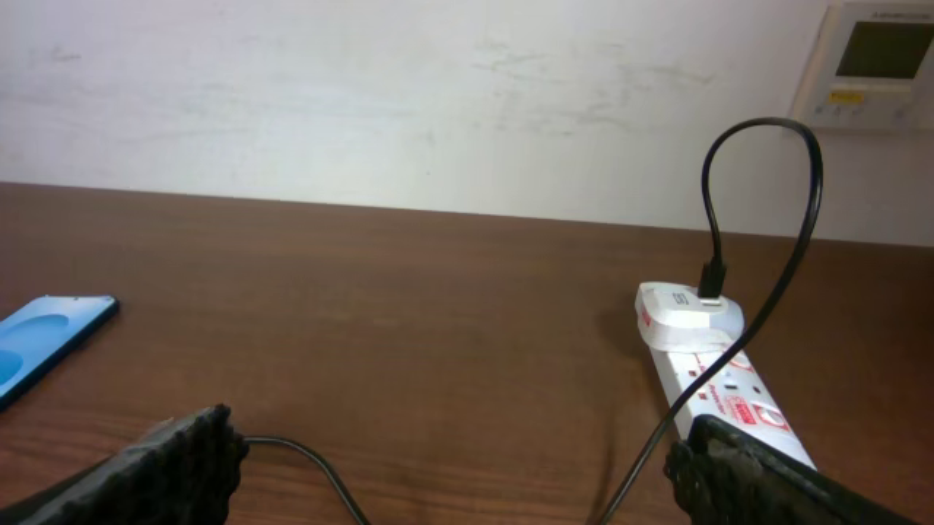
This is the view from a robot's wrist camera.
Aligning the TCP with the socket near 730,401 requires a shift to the right.
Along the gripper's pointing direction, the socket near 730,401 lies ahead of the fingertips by 17.2 cm.
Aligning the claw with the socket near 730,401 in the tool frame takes 17.4 cm to the right and 14.0 cm down.
